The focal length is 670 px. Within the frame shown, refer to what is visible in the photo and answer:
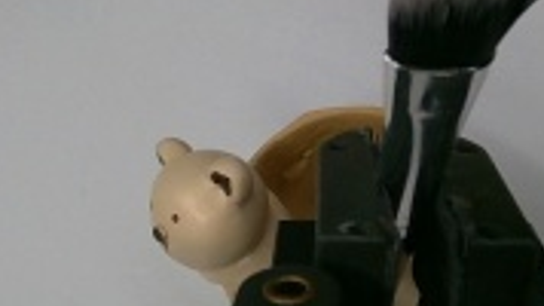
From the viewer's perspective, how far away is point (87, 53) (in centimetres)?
31.7

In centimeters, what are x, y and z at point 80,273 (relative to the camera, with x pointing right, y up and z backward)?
(-7.2, -4.6, -26.3)

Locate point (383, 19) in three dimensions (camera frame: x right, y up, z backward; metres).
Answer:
(0.047, 0.056, -0.276)

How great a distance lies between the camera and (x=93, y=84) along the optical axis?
0.307 m

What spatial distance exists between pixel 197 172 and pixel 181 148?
0.016 metres

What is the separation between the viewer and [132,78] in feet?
0.990

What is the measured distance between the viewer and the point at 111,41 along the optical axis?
0.315 metres

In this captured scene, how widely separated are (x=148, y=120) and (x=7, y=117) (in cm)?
7.2

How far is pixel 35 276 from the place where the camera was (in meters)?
0.269

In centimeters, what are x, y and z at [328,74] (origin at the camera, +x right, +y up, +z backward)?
(2.4, 3.2, -27.1)

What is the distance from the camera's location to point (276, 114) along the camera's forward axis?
270 millimetres

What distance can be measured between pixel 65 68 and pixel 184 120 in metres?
0.074

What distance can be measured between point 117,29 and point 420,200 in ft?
0.848

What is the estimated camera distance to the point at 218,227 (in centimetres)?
14.1

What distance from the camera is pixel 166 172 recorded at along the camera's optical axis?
5.87 inches

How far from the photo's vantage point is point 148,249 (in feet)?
0.850
